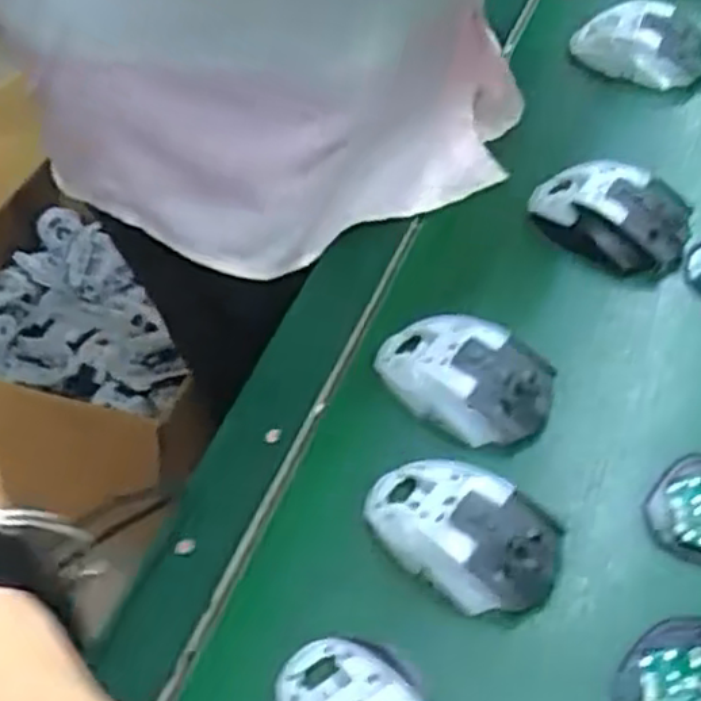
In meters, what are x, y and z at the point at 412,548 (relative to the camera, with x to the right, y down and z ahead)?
(0.034, 0.110, 0.492)

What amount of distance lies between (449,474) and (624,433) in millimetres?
121

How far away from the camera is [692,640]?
44.9 cm

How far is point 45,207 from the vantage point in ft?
4.49

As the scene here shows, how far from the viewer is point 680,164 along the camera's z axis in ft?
2.24

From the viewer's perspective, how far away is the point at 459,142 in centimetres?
69.1

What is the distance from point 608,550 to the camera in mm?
491

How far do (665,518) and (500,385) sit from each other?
125mm

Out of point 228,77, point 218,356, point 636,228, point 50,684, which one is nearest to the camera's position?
point 50,684

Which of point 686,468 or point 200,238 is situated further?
point 200,238

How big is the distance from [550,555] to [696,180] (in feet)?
1.12

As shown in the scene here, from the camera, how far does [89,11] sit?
1.747 feet

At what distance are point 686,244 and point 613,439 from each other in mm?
169

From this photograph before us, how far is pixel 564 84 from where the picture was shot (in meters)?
0.77

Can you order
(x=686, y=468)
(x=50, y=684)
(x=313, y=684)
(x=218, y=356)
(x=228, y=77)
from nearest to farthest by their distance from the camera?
(x=50, y=684), (x=313, y=684), (x=686, y=468), (x=228, y=77), (x=218, y=356)

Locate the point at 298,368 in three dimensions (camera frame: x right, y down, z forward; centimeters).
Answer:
(-3.2, 1.2, 58.6)

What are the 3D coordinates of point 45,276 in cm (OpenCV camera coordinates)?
(-41.9, -9.9, 132.5)

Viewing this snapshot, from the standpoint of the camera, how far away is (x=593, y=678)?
448 millimetres

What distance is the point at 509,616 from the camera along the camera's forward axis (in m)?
0.48

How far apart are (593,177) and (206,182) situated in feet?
0.86

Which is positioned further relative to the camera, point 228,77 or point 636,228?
point 636,228

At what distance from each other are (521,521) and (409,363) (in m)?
0.13

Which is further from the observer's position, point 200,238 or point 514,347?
point 200,238
